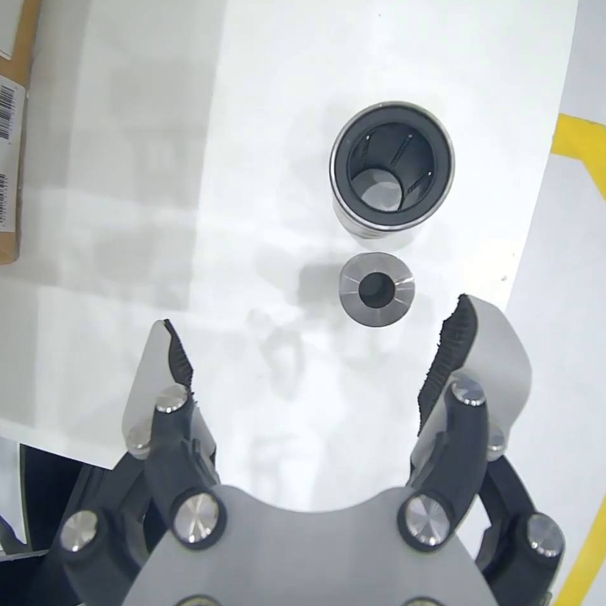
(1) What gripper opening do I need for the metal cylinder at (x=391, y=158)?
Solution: 5.1 cm
